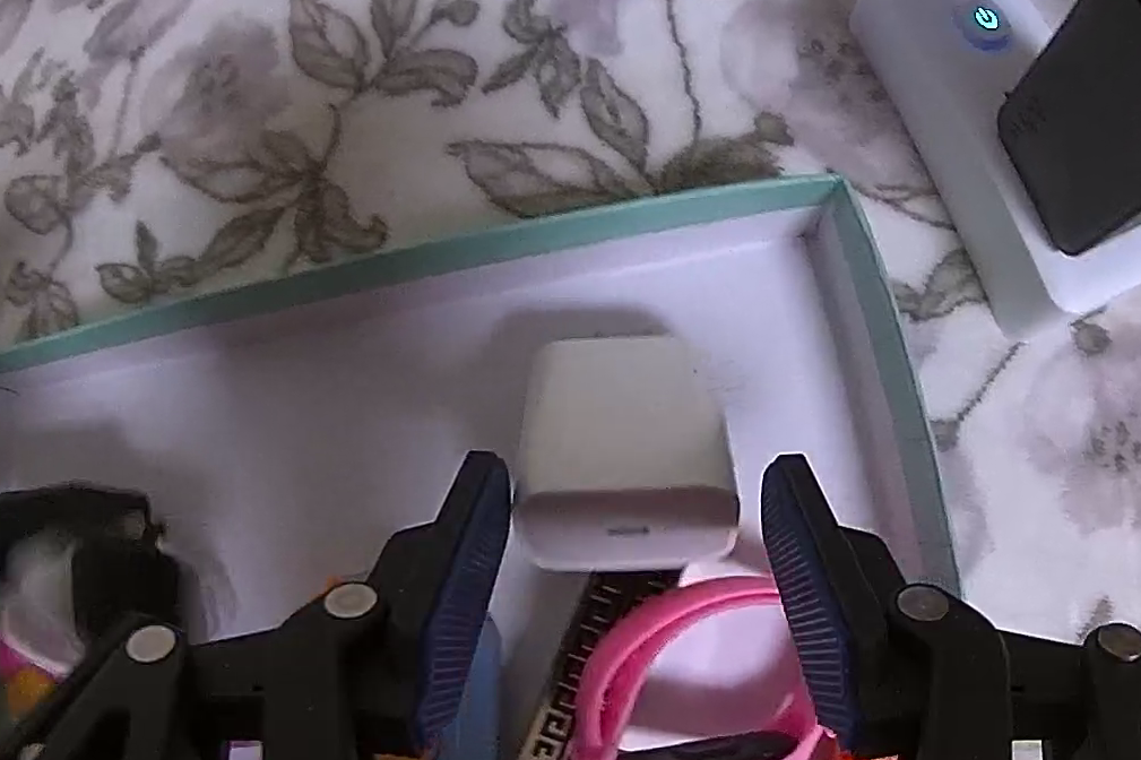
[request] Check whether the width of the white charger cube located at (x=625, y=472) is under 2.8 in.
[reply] yes
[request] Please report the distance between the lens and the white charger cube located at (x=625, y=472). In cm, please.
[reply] 11.6 cm
